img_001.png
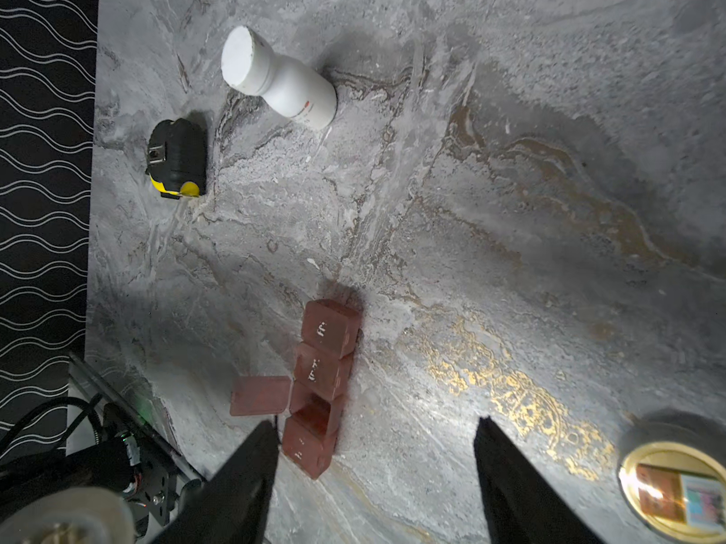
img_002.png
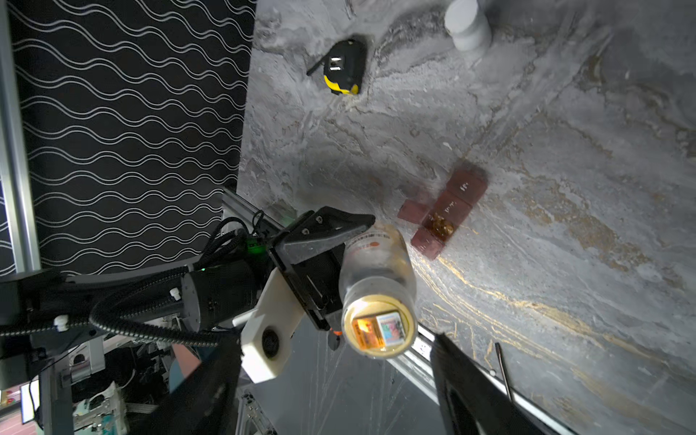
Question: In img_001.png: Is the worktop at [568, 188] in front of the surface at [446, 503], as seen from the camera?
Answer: Yes

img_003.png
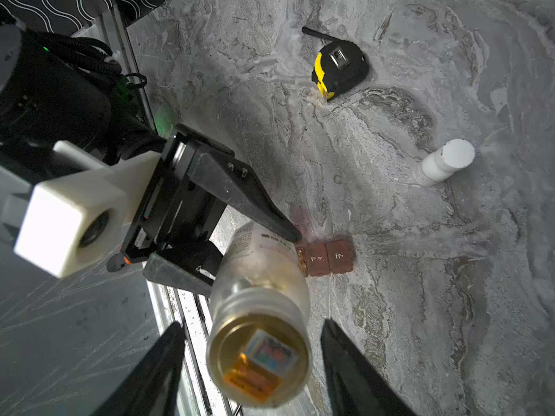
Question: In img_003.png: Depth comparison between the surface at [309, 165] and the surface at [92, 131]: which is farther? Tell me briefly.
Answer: Looks like the surface at [309, 165].

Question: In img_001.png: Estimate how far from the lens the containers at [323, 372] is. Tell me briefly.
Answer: 21.1 centimeters.

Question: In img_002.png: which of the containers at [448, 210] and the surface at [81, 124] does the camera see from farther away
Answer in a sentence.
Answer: The surface at [81, 124] is more distant.

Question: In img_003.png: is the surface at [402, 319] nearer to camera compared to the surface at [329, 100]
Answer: Yes

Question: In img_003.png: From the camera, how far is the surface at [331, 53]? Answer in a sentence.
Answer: That's 34.9 centimeters.

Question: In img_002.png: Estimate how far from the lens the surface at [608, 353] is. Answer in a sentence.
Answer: I'd estimate 24.4 centimeters.

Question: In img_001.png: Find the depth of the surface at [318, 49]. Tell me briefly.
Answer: Maybe 23.7 centimeters.

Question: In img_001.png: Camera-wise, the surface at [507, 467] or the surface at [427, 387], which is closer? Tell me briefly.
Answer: The surface at [507, 467], by the look of it.

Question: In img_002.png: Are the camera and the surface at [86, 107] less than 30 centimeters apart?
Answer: No

